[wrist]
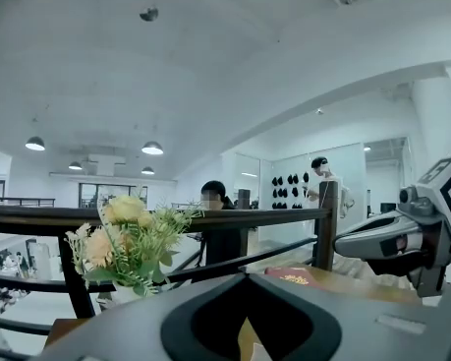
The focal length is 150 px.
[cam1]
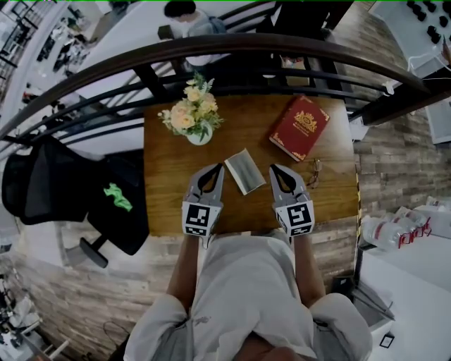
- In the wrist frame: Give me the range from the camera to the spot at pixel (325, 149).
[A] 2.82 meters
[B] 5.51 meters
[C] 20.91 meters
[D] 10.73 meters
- [A] 2.82 meters
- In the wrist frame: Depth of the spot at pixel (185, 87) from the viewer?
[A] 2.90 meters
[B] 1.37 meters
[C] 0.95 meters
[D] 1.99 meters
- [A] 2.90 meters
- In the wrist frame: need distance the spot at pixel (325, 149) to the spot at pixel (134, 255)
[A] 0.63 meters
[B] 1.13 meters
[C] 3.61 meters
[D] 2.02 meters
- [C] 3.61 meters
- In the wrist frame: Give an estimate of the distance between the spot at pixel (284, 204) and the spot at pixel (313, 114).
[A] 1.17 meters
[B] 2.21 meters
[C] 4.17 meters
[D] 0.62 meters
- [B] 2.21 meters
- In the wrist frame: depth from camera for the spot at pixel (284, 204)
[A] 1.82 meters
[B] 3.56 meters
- [B] 3.56 meters
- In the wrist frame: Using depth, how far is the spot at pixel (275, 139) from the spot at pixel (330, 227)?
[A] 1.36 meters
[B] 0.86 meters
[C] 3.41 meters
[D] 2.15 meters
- [C] 3.41 meters
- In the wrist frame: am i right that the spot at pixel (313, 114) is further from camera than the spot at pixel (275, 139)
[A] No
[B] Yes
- [A] No
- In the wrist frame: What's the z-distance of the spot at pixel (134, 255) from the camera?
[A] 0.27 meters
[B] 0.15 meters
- [B] 0.15 meters
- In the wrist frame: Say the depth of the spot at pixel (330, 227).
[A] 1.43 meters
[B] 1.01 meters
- [B] 1.01 meters
